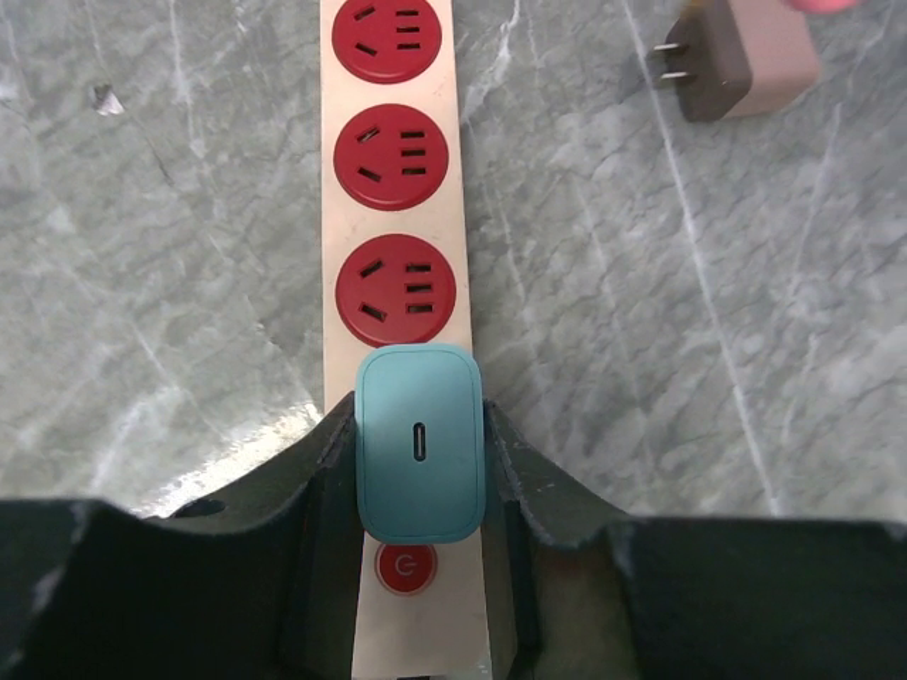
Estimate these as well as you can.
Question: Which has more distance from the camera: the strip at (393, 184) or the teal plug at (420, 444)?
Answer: the strip

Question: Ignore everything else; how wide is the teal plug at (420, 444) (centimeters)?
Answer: 2.4 cm

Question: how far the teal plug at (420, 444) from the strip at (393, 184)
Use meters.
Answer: 0.084 m

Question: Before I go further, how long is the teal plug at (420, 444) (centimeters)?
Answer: 4.4 cm

